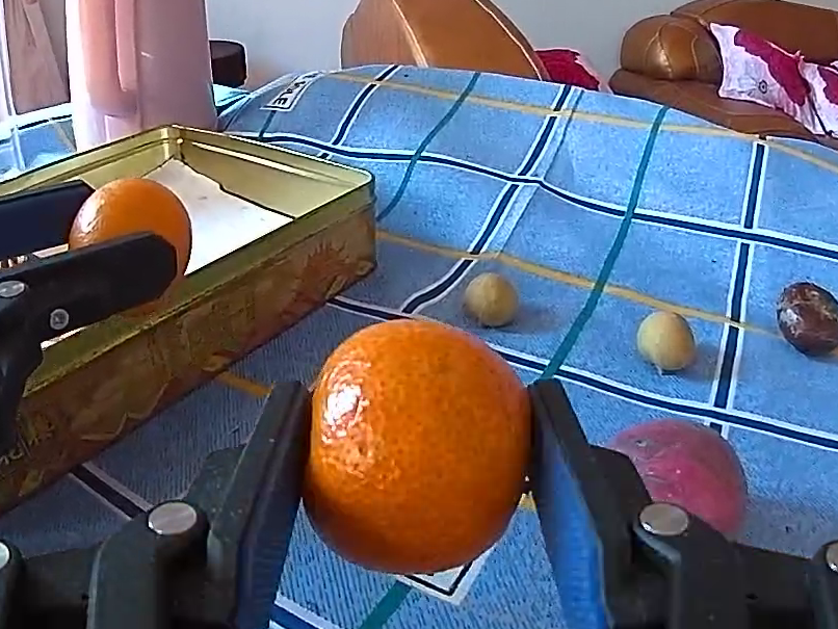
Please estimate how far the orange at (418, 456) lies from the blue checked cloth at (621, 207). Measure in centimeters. 33.7 centimeters
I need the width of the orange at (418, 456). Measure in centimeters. 3.5 centimeters
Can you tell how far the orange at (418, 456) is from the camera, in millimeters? 91 millimeters
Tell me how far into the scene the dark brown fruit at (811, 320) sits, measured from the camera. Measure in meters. 0.269 meters
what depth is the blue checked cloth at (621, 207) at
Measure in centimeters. 39.6 centimeters
